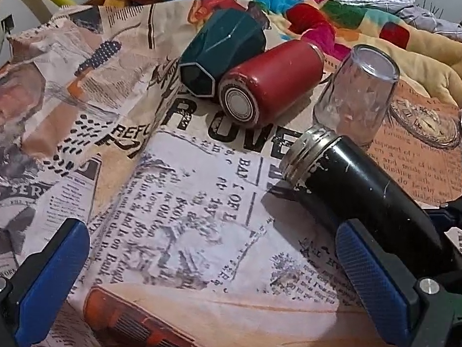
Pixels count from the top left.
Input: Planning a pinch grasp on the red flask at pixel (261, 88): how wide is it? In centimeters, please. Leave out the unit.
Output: 5.6
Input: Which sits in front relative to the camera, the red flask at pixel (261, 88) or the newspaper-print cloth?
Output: newspaper-print cloth
